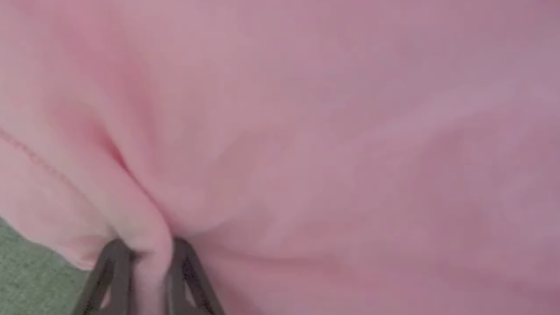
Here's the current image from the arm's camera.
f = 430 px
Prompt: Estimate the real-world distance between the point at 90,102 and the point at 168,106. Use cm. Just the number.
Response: 1.6

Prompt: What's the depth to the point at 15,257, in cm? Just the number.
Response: 8.6

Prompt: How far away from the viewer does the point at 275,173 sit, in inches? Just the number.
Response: 3.7

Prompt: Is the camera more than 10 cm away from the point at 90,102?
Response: No

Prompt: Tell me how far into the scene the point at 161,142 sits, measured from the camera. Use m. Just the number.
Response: 0.088

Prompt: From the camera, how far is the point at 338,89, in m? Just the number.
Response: 0.096

